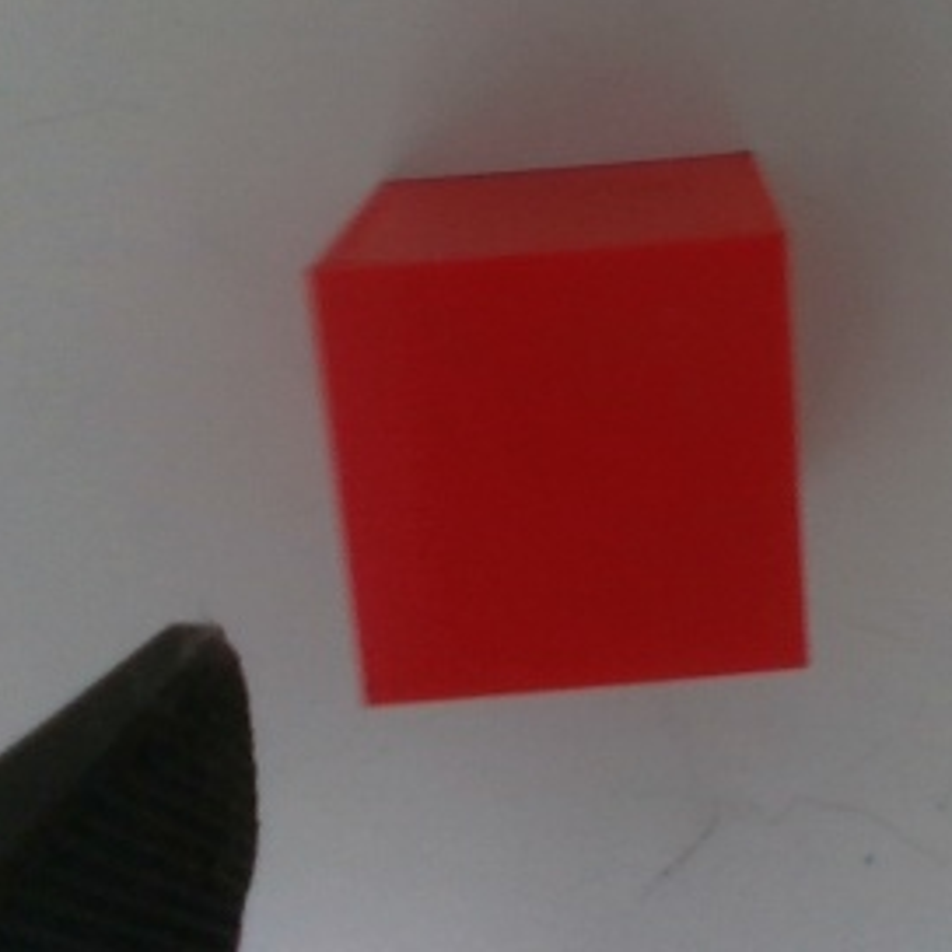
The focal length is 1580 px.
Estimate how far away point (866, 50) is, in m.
0.205
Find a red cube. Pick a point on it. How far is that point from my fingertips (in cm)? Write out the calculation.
Where the fingertips would meet: pixel (729, 740), depth ≈ 11.9 cm
Red cube: pixel (561, 432), depth ≈ 16.1 cm
Forward = object depth - fingertip depth = 16.1 - 11.9 = 4.2 cm
Right of the fingertips ≈ -1.5 cm
Down from the fingertips ≈ -2.0 cm
Straight-line distance = √(forward² + right² + down²) = √(4.2² + (-1.5)² + (-2.0)²) = 4.9 cm
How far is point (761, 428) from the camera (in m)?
0.161
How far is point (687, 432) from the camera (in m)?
0.161
